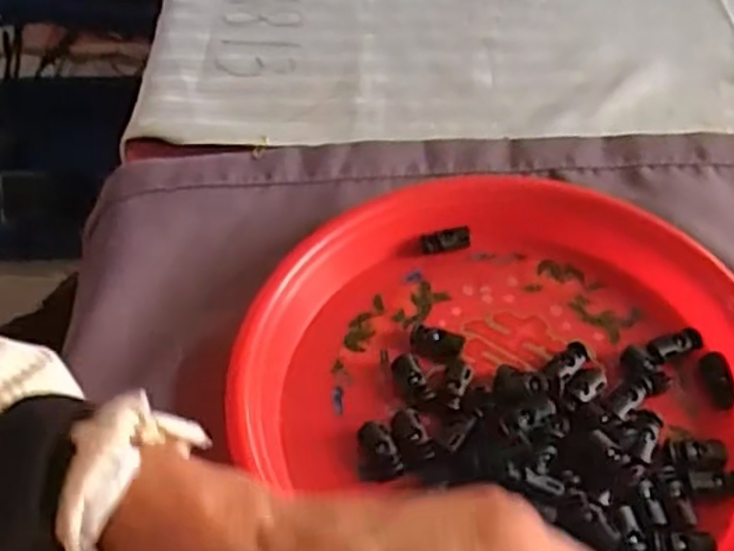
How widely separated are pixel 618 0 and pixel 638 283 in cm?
28.6

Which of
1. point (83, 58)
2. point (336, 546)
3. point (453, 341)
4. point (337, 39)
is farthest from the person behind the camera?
point (83, 58)

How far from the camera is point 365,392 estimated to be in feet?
1.332

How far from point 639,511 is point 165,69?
1.390ft

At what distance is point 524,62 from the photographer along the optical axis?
588mm

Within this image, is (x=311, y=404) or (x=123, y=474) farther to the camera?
(x=311, y=404)

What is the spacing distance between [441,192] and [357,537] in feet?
0.862

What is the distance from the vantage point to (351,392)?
1.338 ft

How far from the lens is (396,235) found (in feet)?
1.519

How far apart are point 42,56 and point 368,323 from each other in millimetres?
780

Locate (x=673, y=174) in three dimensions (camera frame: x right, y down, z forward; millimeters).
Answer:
(181, -60, 492)

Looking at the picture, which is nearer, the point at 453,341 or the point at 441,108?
the point at 453,341

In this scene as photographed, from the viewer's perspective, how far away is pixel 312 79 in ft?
1.897

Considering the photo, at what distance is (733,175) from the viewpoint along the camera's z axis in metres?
0.493

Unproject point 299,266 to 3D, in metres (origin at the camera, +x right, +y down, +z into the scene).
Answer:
(-0.034, -0.005, 0.426)

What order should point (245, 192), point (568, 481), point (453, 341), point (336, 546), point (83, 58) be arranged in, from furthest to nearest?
point (83, 58)
point (245, 192)
point (453, 341)
point (568, 481)
point (336, 546)

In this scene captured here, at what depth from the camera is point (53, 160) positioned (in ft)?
2.936

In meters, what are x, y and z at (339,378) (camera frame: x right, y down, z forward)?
(-0.014, 0.051, 0.414)

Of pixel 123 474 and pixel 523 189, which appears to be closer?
pixel 123 474

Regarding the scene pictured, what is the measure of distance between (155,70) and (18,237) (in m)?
0.341

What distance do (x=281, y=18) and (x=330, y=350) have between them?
1.013 feet

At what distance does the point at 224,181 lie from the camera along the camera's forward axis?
1.642 feet

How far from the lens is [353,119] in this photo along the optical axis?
0.546 meters
